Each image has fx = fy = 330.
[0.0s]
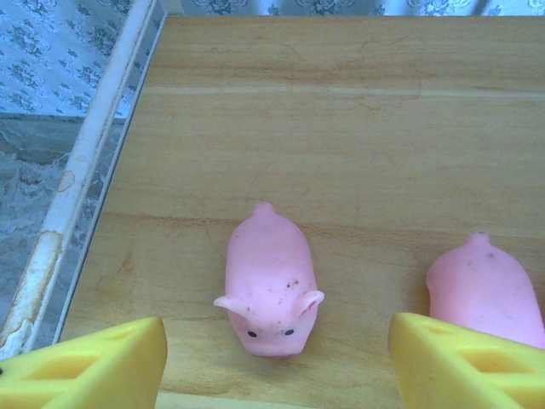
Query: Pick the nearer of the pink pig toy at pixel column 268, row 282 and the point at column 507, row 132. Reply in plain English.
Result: The nearer to the camera, of the pink pig toy at pixel column 268, row 282 and the point at column 507, row 132, is the pink pig toy at pixel column 268, row 282.
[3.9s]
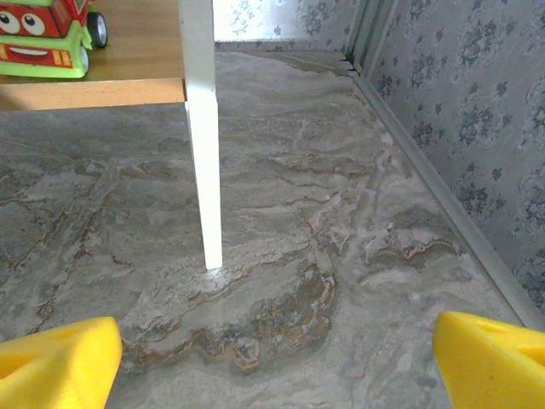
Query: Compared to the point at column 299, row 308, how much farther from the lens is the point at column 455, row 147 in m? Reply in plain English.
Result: Relative to the camera, the point at column 455, row 147 is deeper than the point at column 299, row 308 by 0.153 m.
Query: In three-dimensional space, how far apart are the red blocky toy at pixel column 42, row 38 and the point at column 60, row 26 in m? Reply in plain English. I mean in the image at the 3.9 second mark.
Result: The real-world distance between the red blocky toy at pixel column 42, row 38 and the point at column 60, row 26 is approximately 0.007 m.
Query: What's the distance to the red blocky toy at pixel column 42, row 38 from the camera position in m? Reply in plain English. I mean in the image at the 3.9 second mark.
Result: Looking through the camera, the red blocky toy at pixel column 42, row 38 is about 0.109 m away.
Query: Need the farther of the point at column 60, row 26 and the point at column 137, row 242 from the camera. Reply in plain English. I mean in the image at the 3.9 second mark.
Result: Of the point at column 60, row 26 and the point at column 137, row 242, the camera is farther from the point at column 137, row 242.
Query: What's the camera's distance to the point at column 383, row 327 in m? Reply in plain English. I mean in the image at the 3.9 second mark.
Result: The point at column 383, row 327 appears at a camera distance of 0.245 m.
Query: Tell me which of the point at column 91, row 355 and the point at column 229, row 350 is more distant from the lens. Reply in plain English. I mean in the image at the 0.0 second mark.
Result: In terms of distance to the camera, between the point at column 91, row 355 and the point at column 229, row 350 the larger belongs to the point at column 229, row 350.
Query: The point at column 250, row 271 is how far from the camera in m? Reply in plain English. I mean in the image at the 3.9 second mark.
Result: The estimated depth of the point at column 250, row 271 from the camera is 0.262 m.
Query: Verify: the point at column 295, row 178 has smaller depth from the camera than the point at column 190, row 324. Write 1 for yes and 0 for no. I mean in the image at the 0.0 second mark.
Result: 0
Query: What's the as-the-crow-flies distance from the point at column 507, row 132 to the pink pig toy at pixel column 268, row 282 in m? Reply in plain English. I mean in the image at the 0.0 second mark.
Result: distance from the point at column 507, row 132 to the pink pig toy at pixel column 268, row 282 is roughly 0.126 m
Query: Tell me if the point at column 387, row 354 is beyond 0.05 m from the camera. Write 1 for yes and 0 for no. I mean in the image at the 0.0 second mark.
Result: 1
